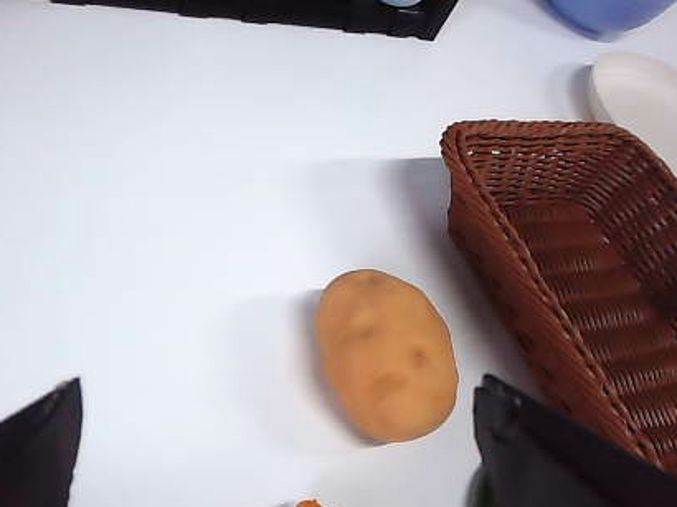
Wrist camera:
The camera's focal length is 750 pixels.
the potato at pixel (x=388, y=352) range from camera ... 349 millimetres
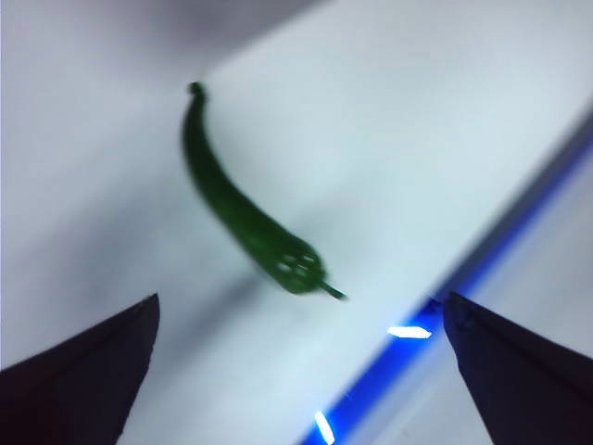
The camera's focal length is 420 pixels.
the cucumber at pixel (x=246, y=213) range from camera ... 246 millimetres
